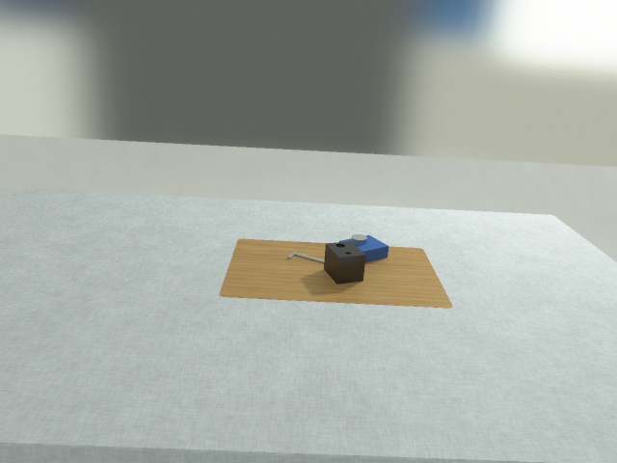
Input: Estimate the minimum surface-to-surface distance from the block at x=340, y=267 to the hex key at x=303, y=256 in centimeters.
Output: 2.1
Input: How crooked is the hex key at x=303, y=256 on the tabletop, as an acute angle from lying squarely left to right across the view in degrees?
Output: 28
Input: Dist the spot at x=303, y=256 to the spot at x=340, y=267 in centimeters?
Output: 13.1
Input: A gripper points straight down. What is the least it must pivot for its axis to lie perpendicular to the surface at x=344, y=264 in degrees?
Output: 90
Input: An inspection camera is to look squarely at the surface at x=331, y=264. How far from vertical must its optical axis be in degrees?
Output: 90
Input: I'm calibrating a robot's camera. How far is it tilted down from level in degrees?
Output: 22
